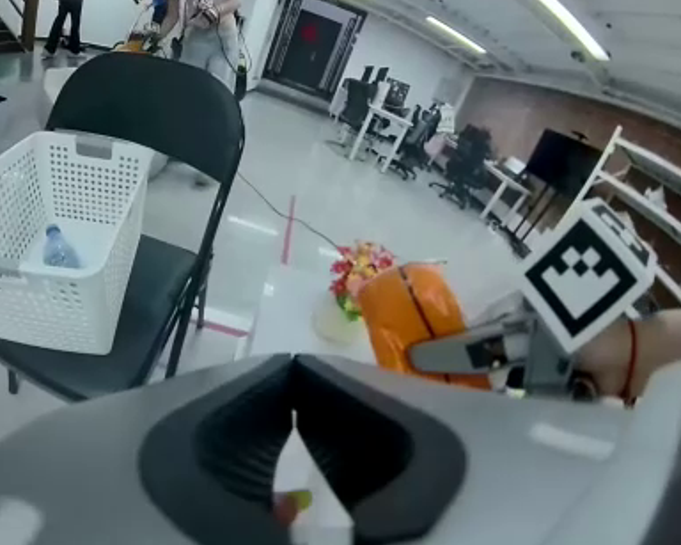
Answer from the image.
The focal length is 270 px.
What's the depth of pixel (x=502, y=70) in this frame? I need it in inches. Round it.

About 170 in.

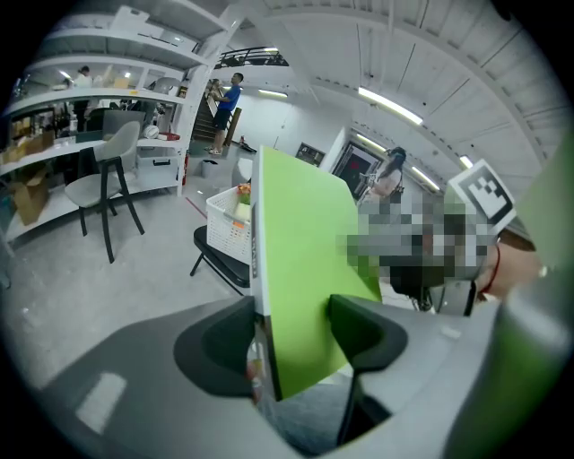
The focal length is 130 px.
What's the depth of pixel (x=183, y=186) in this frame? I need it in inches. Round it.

About 58 in.

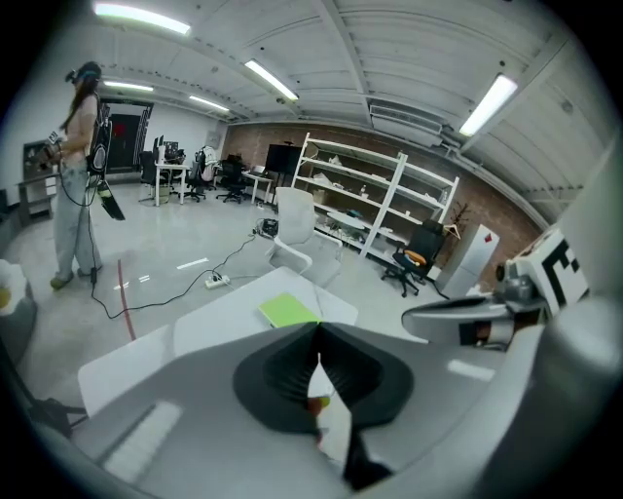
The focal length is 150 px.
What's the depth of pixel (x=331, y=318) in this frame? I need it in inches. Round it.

About 24 in.

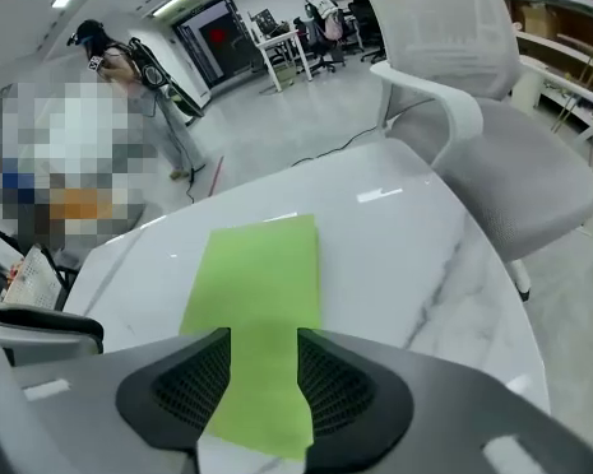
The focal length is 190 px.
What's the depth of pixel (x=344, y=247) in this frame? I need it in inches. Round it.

About 9 in.

